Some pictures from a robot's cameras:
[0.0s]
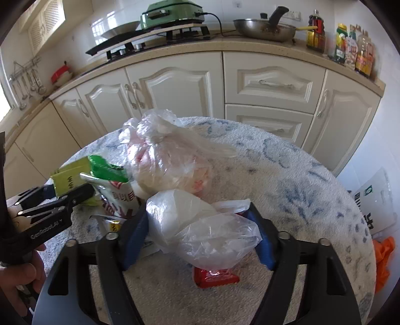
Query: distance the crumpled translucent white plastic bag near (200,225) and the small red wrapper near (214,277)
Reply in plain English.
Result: Around 0.046m, point to point.
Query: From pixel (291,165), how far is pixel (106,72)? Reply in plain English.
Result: It comes to 0.758m.
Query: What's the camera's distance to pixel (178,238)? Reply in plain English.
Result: Its depth is about 0.081m.
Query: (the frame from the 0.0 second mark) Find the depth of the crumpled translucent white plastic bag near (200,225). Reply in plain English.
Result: 0.082m, roughly.
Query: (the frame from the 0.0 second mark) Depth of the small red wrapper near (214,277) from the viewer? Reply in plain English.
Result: 0.086m.
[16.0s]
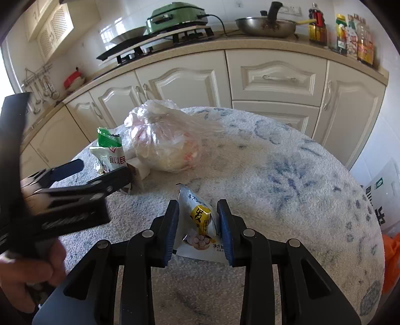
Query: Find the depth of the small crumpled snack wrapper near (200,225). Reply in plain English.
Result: Looks like 0.106m.
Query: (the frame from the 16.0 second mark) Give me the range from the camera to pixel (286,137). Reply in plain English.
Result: 0.164m or so.
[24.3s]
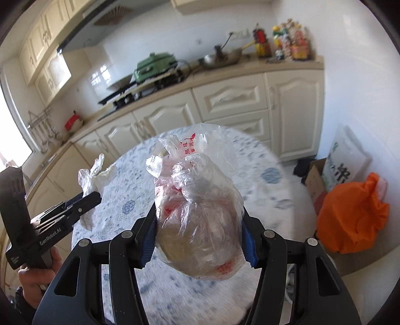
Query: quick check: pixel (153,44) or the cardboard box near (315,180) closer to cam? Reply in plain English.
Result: The cardboard box near (315,180) sits closer.
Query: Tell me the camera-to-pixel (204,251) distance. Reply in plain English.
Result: 0.085m from the camera.
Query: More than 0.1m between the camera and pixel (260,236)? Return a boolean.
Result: false
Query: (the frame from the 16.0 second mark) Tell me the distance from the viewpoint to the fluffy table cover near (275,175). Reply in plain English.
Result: Estimated at 0.136m.
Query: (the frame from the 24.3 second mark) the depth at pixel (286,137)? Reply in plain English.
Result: Looks like 0.893m.
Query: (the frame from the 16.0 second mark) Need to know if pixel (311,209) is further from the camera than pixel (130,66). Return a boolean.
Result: false
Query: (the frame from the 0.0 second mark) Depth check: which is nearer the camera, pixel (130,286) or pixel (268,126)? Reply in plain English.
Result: Pixel (130,286), it seems.
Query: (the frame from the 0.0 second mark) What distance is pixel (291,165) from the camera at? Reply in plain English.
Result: About 0.154m from the camera.
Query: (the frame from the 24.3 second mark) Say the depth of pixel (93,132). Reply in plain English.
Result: I'd say 1.002m.
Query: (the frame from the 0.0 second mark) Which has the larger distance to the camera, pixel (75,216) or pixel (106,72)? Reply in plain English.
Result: Pixel (106,72) is the farther one.
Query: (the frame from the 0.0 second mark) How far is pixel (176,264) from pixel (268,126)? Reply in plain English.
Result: That's roughly 0.649m.
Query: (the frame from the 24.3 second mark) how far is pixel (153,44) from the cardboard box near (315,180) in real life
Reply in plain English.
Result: approx 1.604m
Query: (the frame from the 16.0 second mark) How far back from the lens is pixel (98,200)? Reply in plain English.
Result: Around 0.092m.
